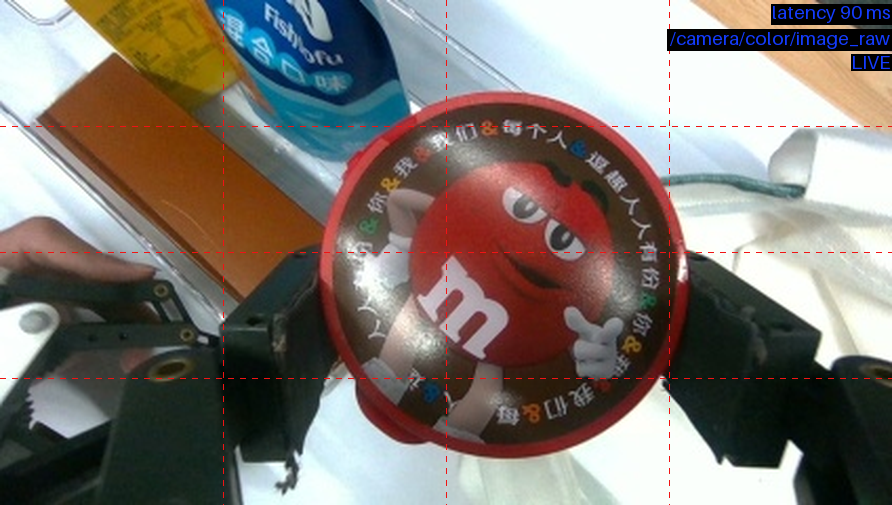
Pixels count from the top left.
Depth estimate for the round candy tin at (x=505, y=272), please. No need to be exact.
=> Roughly 82mm.
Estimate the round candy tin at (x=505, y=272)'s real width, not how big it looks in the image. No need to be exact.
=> Roughly 65mm.
